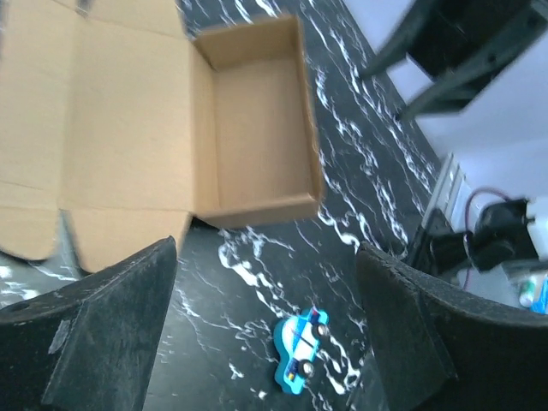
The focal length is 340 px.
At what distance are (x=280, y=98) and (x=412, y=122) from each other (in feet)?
1.45

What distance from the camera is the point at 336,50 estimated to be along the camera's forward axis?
545 millimetres

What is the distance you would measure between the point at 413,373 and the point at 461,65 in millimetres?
276

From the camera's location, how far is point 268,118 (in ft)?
1.03

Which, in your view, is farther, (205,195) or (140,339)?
(205,195)

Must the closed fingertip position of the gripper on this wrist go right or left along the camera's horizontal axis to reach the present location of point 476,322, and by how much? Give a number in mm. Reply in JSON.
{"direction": "right", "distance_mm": 41}

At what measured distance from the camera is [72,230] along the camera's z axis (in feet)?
0.77

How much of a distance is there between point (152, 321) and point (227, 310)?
0.18m

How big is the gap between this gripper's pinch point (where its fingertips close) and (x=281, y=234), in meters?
0.21

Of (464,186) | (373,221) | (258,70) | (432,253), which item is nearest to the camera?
(258,70)

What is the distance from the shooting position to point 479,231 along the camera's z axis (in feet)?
1.56

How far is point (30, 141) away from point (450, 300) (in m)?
0.27

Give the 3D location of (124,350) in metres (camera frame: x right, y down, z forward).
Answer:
(-0.042, 0.042, 0.097)

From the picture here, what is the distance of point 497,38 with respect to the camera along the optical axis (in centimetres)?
25.6

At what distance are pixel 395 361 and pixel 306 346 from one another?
0.732 ft

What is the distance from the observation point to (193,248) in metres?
0.29

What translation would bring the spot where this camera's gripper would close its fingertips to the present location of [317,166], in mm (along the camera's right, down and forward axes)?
(41, -51, 115)

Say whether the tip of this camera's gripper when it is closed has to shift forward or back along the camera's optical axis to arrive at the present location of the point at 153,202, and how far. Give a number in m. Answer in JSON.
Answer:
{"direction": "forward", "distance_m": 0.107}

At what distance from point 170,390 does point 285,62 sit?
29.9 cm

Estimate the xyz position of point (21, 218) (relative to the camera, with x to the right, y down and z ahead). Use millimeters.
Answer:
(-161, 7, 217)

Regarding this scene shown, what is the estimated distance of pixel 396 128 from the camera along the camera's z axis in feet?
1.98

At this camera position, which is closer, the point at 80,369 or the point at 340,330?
the point at 80,369

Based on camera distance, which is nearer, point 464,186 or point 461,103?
point 461,103

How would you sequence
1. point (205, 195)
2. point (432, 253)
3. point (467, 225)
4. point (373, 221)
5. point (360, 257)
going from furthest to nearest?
point (467, 225) > point (432, 253) > point (373, 221) > point (205, 195) > point (360, 257)

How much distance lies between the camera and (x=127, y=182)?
0.833 feet

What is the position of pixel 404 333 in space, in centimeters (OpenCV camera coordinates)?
(3.9, 3.6, 9.5)

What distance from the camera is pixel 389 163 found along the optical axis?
549mm
